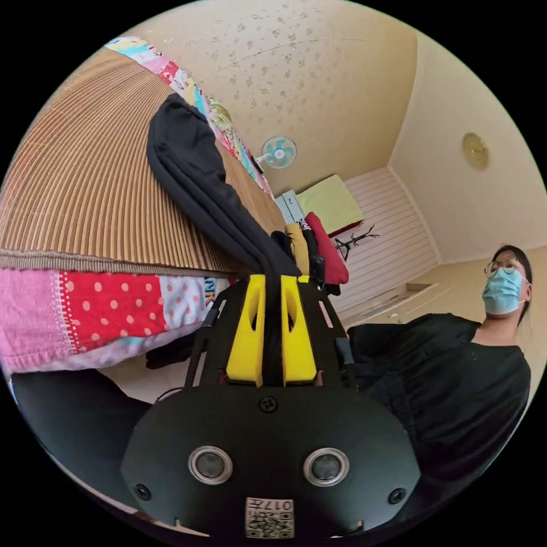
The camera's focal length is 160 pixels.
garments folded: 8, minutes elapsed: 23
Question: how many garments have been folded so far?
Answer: 8 garments have been folded so far.

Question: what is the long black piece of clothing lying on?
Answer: it's lying on the brown striped mat on the bed.

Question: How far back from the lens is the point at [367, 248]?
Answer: 270 cm.

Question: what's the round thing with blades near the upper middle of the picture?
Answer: that's a fan with blue-green blades.

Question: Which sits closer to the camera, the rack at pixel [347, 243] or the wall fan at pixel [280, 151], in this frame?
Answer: The wall fan.

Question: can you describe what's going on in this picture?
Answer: a fisheye view of a bedroom shows a black gripper with yellow fingers reaching toward a long black piece of clothing on a bed with a striped brown mat. a person in a black top, glasses and a face mask is on the right. there's a fan, a rack and some colorful items further back.

